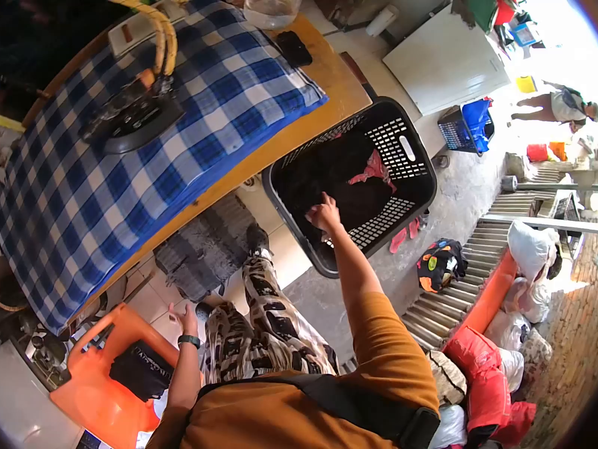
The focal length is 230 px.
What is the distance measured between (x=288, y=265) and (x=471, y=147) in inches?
61.55

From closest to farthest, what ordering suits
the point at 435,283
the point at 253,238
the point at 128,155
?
1. the point at 128,155
2. the point at 253,238
3. the point at 435,283

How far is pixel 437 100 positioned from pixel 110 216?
181.8 centimetres

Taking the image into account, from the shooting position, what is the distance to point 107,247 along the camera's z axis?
36.7 cm

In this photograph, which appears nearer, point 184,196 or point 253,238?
point 184,196

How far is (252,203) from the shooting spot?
3.705 feet

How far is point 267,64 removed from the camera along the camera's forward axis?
41.6 centimetres

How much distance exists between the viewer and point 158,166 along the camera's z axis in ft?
1.274

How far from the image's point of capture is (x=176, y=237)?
1.067m

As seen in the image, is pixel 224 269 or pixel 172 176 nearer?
pixel 172 176

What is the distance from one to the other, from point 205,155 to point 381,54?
1.537 meters

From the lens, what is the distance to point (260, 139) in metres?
0.444

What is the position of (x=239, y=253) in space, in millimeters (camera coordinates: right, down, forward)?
(-307, 149, 1160)

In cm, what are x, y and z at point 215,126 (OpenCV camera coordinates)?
(-16.4, -19.3, 40.7)

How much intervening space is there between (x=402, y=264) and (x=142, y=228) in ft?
4.901

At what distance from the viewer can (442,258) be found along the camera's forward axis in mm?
1345

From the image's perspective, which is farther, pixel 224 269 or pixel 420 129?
pixel 420 129

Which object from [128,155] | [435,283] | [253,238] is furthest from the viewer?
[435,283]

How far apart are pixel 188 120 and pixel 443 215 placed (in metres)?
1.729

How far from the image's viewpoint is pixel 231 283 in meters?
1.166

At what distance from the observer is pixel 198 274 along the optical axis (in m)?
1.099

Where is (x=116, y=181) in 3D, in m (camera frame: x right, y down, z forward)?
(-0.379, -0.087, 0.362)

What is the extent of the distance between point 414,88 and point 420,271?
4.196 feet
